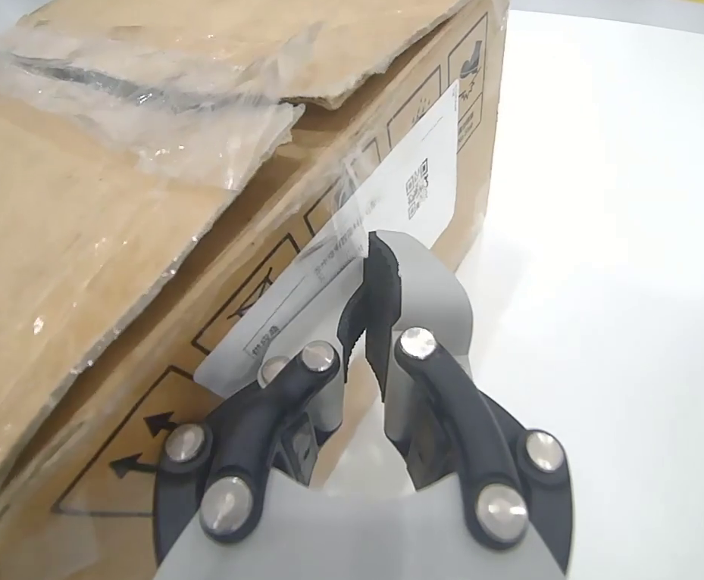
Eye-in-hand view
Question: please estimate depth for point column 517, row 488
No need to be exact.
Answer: 6 cm

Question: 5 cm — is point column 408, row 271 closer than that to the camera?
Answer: No

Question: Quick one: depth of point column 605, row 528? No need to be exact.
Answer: 16 cm

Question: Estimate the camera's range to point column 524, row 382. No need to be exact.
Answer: 20 cm

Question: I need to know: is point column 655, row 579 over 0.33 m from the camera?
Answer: No

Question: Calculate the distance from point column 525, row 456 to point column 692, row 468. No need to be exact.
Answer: 17 cm

